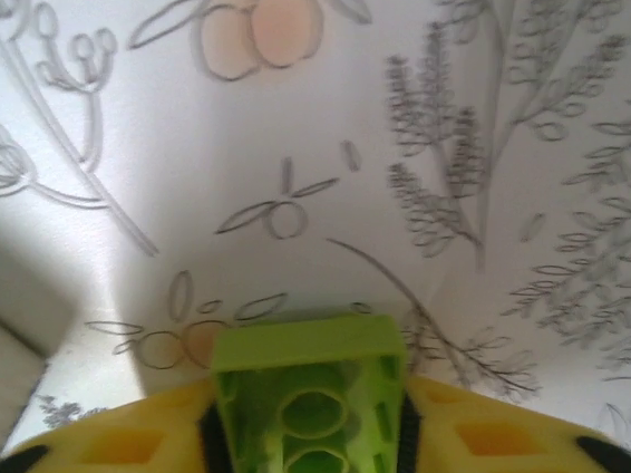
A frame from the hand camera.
Please report the distance between the lens and the light green brick at <310, 397>. [meters] Answer in JSON.
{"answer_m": 0.079}
Find the distance between the point at <575, 137> and the camera. [meters] Answer in JSON.
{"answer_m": 0.071}
How far is the point at <437, 153> from where the picture was taken, in meters? Answer in JSON.
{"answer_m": 0.070}
Along the viewing direction, how far away is the point at <136, 232>, in meters? Answer in JSON.
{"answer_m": 0.071}
Are the camera and the point at <370, 227> separated by more than 0.14 m? Answer in JSON.
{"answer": false}
How far is the point at <368, 413> from where the picture was taken, in meters? Answer in JSON.
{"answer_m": 0.083}
Please report the distance between the lens and the point at <263, 110>. [meters] Answer in JSON.
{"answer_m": 0.064}
How much distance lies between the point at <368, 413> and the light green brick at <310, 397>, point to point, in meters? Answer in JSON.
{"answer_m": 0.012}
